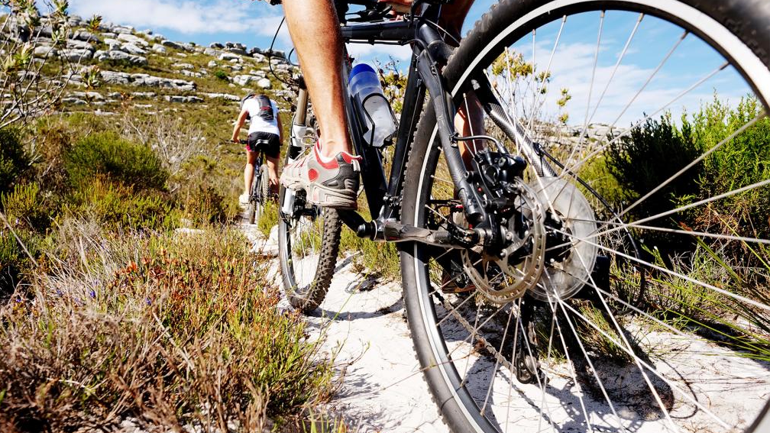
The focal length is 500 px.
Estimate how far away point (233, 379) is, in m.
0.865
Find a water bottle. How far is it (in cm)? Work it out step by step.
Position in the image: (372, 105)
Edge pixels: (357, 64), (385, 144)
Span in pixels = sqrt((385 - 357)^2 + (144 - 64)^2) = 85 px
Real span: about 19.8 cm
Depth = focal length * real span / span in pixels = 500 * 19.8 / 85 = 116.5 cm
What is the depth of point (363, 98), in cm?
118.9
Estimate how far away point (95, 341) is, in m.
0.873
